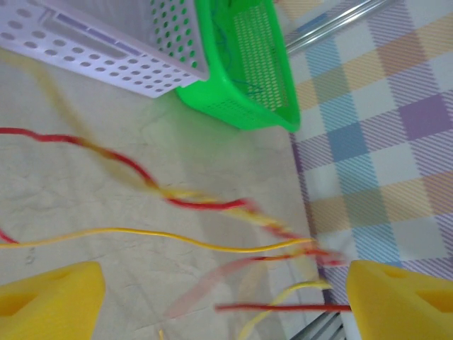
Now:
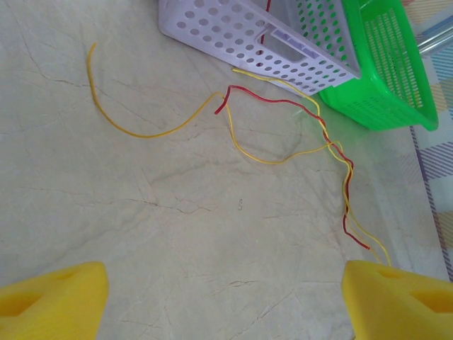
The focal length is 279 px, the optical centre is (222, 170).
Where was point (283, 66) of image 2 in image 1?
[105, 63]
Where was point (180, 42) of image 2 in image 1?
out of view
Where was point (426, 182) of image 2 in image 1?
[301, 174]
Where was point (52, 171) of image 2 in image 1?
out of view
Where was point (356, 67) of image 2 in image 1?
[203, 68]
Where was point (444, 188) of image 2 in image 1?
[315, 178]
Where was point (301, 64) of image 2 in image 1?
[128, 61]
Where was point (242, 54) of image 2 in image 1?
[33, 44]
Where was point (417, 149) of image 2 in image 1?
[293, 143]
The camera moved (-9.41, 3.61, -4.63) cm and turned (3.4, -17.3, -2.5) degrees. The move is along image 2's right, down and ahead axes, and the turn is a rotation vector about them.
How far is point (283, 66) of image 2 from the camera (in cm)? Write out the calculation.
In image 1: (105, 63)
Lens distortion: small
With the camera's turn undone = (105, 63) rotated by (-3.4, 17.3, 2.5) degrees = (201, 86)
Shift in x = 201 − 283 = -82 px
Pixels from centre = 201 − 222 = -21 px
Depth = (focal length × move right − pixels from centre × move ahead) / shift = (279 × (-9.41) − (-21) × (-4.63)) / (-82) = (-2625.39 − 97.23) / (-82) = -2722.62 / (-82) = 33.2 cm
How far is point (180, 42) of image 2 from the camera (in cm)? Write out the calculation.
In image 1: out of view, so can't triangulate
Estimated depth ≈ 28.4 cm
